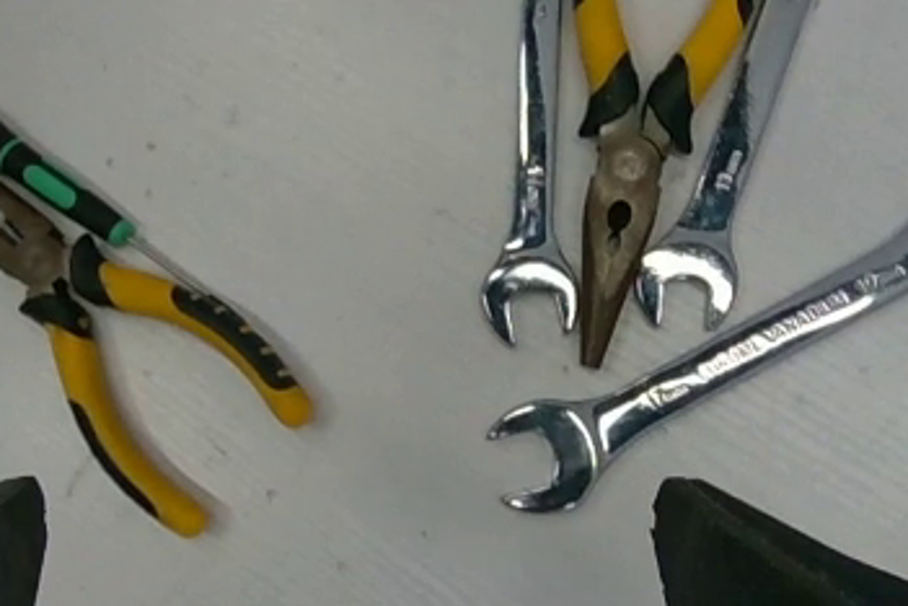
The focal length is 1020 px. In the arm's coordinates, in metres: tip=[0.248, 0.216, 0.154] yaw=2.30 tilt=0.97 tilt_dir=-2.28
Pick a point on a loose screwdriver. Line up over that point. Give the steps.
Loose screwdriver: pixel (14, 156)
Where the gripper would land: (457, 488)
Gap right in the image: about -0.142 m
Gap up in the image: about 0.110 m
Image right, in the arm's axes = (cos(yaw), sin(yaw)) = (cos(2.30), sin(2.30)) = (-0.666, 0.746)
Image up, in the arm's axes = (-sin(yaw), cos(yaw)) = (-0.746, -0.666)
Move = gap right * image right + gap up * image up = -0.142 * (-0.666, 0.746) + 0.110 * (-0.746, -0.666) = (0.013, -0.179) m
Target = tip + move = (0.248, 0.216) + (0.013, -0.179) = (0.261, 0.037) m
Length of the move = sqrt(0.013^2 + (-0.179)^2) = 0.179 m
Lined up already (within 0.02 m)? 0.179 >= 0.02, so no
